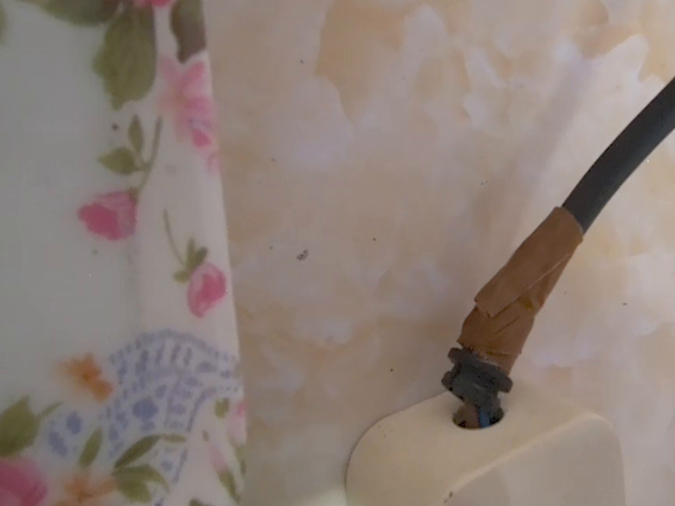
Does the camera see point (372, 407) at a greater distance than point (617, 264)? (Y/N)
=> N
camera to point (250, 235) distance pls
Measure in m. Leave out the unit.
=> 0.103
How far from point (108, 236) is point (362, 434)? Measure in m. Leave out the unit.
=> 0.057
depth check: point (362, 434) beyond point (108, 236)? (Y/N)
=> Y
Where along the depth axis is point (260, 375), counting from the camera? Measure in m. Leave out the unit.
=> 0.105
